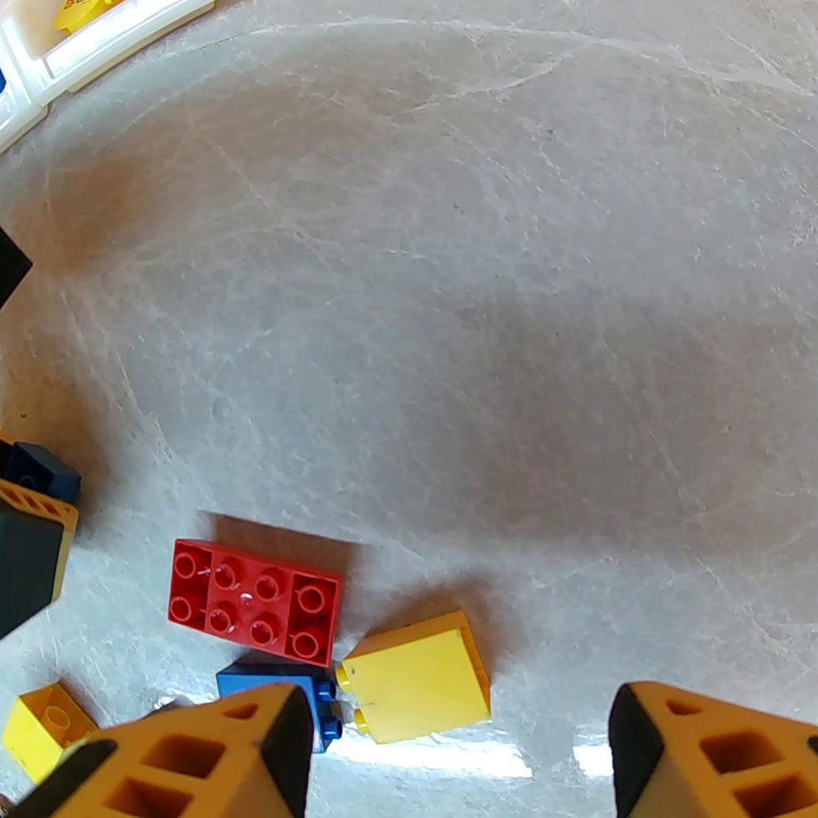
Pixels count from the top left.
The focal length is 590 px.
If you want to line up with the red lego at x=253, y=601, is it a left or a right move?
left

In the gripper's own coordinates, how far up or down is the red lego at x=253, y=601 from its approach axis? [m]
0.058 m down

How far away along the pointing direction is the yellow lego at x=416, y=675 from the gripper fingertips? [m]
0.051 m

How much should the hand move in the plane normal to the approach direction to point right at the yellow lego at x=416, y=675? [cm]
1.1 cm to the left, 6.4 cm down

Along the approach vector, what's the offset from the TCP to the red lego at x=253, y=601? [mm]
74 mm

